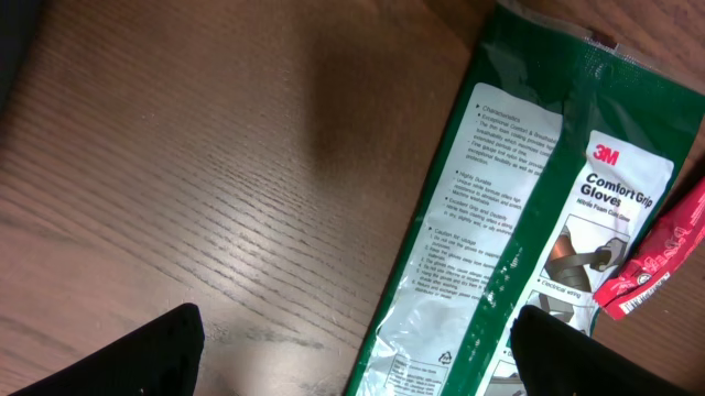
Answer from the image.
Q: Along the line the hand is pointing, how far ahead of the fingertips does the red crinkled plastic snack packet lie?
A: ~10.0 centimetres
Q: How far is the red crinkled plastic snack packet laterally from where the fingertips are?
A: 18.2 centimetres to the right
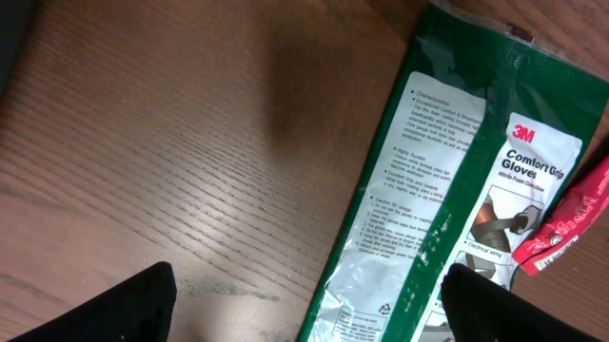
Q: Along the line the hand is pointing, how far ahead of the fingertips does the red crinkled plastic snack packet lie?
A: ~10.1 centimetres
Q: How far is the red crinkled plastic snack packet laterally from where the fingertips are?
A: 18.2 centimetres to the right
